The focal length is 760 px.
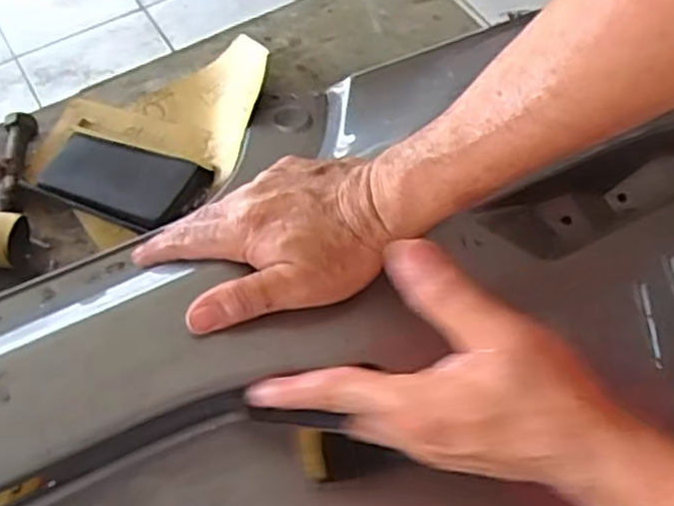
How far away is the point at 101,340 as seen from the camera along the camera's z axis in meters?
0.409

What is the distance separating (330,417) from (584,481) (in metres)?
0.123

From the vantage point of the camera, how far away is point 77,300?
447 millimetres

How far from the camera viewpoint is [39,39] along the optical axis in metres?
1.599

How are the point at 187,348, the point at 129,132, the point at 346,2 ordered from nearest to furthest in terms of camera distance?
the point at 187,348, the point at 129,132, the point at 346,2

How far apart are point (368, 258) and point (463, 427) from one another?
0.360 ft

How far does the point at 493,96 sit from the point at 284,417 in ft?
0.642

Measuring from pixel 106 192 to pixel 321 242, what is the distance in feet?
0.897

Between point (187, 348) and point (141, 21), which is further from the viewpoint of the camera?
point (141, 21)

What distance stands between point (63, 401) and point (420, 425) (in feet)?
0.608

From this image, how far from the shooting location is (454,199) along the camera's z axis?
40.8cm

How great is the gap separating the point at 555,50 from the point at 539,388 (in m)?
0.151

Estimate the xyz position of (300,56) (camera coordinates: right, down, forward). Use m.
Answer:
(-0.035, -0.186, 0.729)

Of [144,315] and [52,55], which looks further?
[52,55]

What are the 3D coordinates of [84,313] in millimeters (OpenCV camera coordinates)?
(-145, 35, 426)

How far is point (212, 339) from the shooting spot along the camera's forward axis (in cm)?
42.2

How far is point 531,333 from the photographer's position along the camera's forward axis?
352 millimetres

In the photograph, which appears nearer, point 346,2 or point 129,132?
point 129,132

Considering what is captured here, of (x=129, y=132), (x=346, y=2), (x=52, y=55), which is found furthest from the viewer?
(x=52, y=55)

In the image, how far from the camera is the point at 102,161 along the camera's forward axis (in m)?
0.632

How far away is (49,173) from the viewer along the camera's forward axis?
0.625 meters

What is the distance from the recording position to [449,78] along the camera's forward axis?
25.11 inches

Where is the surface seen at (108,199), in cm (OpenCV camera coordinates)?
(-19.0, -4.4, 62.0)
